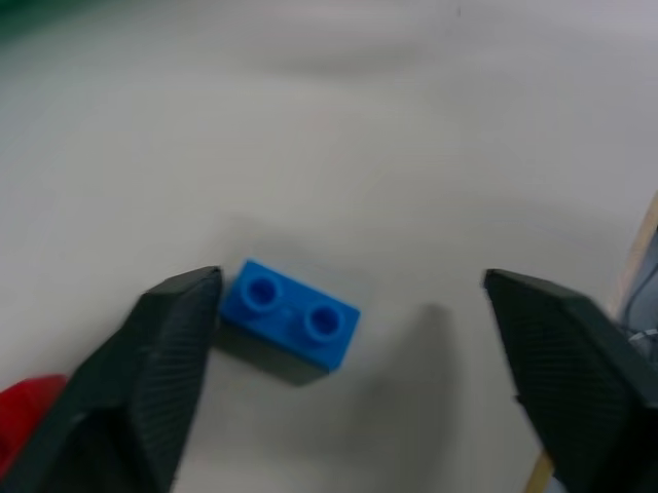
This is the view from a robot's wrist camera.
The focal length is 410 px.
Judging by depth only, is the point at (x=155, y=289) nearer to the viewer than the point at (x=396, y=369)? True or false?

true

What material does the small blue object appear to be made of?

Hard plastic

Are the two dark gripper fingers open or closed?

The gripper fingers are open.

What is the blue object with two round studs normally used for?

Building toy structures

